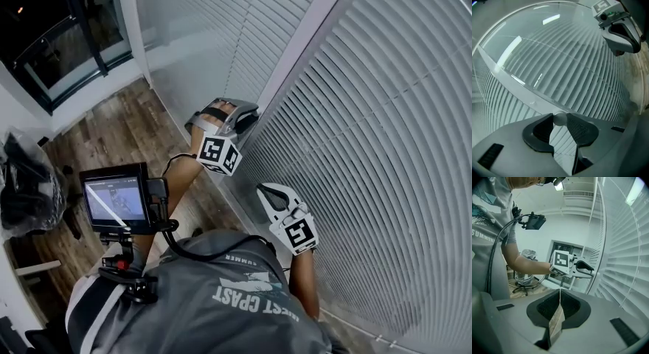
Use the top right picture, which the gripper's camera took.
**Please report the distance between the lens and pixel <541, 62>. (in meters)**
0.145 m.

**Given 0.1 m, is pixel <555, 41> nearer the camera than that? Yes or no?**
No.

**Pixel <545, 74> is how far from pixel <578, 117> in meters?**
0.130 m.

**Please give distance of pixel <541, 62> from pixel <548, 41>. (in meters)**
0.102 m.

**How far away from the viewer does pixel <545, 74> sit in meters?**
0.143 m.

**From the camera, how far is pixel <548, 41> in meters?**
0.157 m.

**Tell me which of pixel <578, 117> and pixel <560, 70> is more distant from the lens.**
Pixel <560, 70>.

